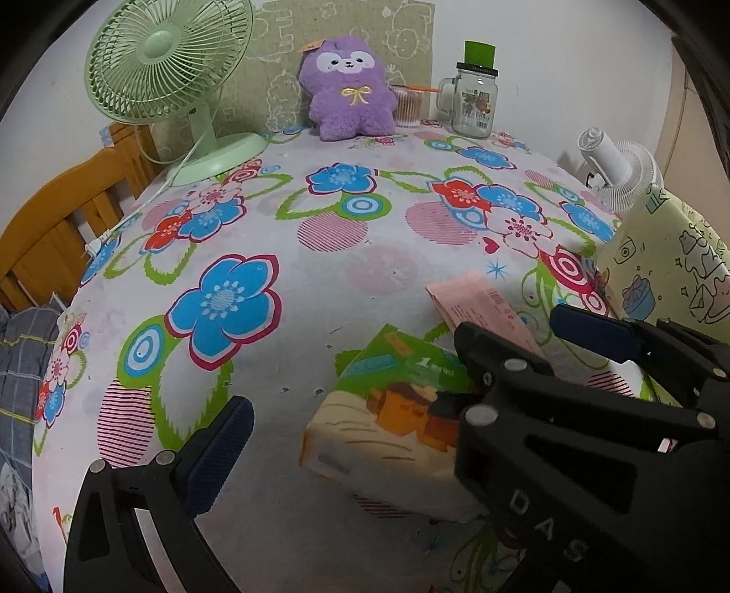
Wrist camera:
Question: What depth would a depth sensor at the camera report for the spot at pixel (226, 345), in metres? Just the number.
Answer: 0.144

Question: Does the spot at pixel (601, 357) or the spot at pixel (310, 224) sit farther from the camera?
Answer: spot at pixel (310, 224)

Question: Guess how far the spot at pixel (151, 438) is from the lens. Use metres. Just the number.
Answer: 0.107

